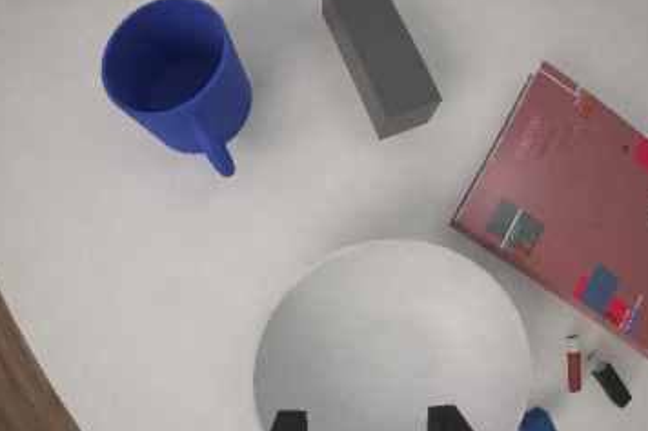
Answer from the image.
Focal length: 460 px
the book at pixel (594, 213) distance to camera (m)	0.30
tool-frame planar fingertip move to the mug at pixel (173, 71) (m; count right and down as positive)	-0.14, -0.19
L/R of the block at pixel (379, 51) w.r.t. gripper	right
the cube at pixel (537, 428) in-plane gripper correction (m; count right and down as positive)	+0.14, +0.08
